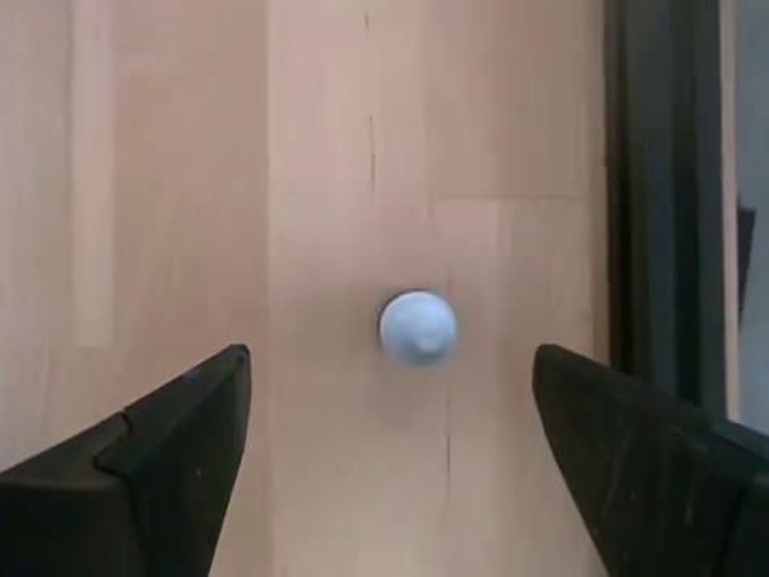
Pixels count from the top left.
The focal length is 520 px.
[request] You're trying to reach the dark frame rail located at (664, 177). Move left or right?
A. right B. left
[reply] A.
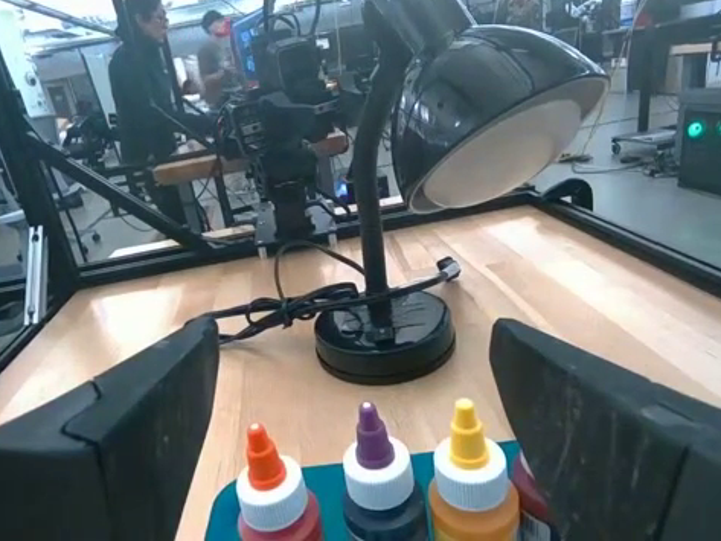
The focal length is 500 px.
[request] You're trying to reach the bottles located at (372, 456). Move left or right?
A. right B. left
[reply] A.
